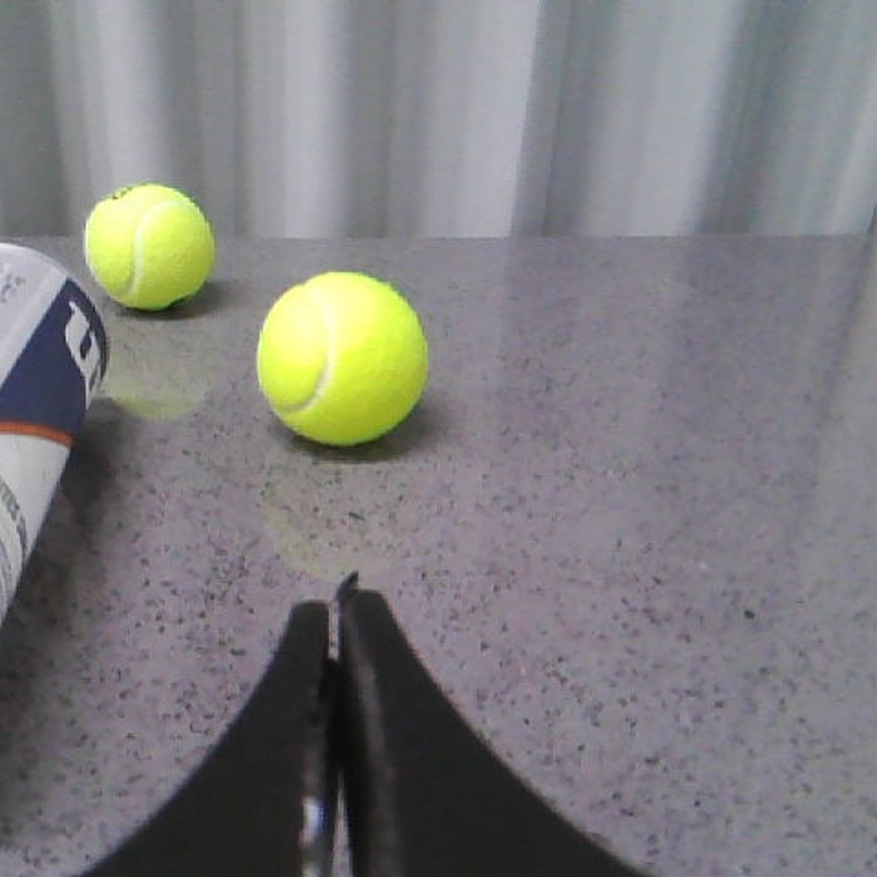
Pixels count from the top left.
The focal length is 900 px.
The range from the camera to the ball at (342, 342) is 32.2 centimetres.
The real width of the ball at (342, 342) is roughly 6.5 centimetres.
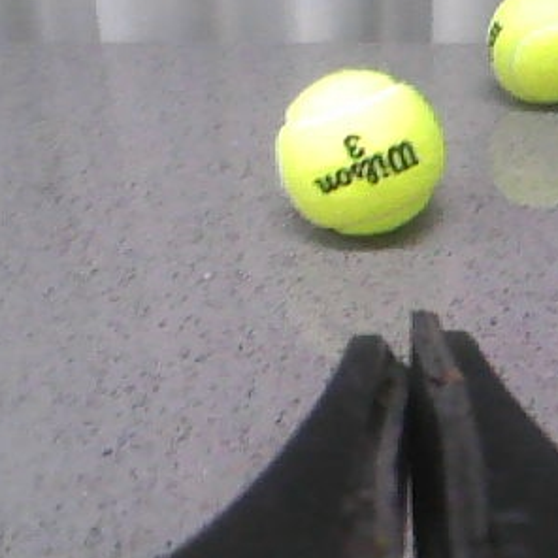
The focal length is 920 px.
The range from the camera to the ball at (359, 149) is 35.1 centimetres.
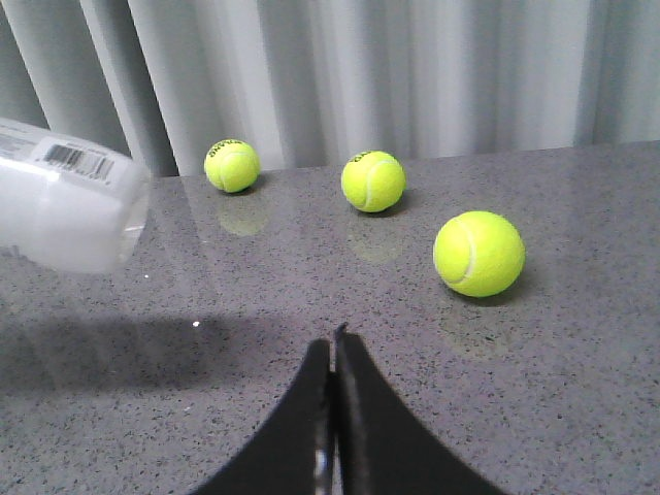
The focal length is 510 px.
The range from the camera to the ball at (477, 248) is 36.7 centimetres.
